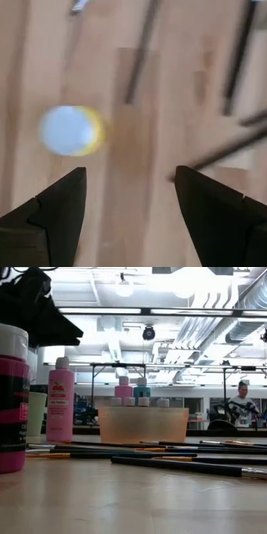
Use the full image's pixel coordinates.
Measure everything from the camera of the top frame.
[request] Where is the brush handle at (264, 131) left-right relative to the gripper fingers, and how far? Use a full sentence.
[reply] With respect to the gripper tips, the lateral displacement of the brush handle at (264, 131) is 128 mm to the right.
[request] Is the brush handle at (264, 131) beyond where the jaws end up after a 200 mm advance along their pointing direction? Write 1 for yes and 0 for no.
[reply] 0
